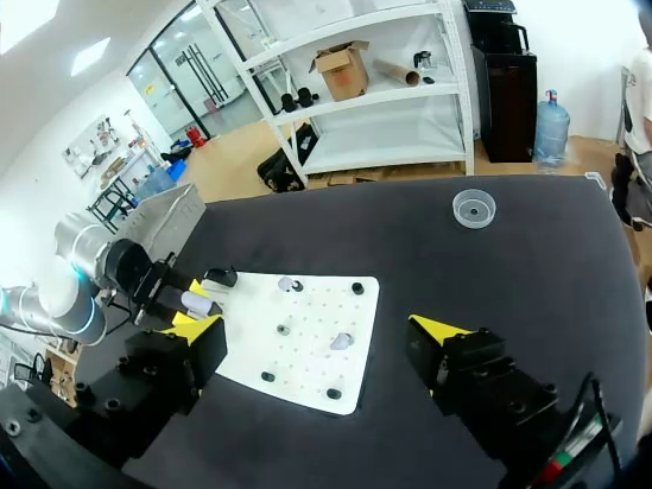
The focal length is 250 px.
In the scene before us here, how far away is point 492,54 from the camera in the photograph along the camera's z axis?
0.76 meters

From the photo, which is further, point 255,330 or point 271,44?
point 271,44

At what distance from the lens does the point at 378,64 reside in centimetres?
124.3

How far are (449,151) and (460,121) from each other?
13.57 inches

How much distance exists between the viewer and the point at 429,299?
0.26 metres

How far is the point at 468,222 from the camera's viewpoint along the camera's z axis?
283 millimetres

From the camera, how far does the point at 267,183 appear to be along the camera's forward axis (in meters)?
1.85

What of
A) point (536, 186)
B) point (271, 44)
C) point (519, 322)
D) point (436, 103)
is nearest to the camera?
point (519, 322)

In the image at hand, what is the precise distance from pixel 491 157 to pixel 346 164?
0.95 metres

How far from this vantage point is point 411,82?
3.334ft

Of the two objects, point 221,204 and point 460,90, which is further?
point 460,90

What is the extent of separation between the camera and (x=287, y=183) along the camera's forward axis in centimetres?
180.7

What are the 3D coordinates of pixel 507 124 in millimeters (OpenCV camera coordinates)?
(1030, -664, 1018)

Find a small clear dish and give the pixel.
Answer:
[475,205]

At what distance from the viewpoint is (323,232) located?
0.38 metres

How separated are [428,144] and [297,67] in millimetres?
1025

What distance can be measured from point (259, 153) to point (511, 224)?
103.64 inches

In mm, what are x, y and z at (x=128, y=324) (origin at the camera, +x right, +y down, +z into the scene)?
(-448, 190, 421)
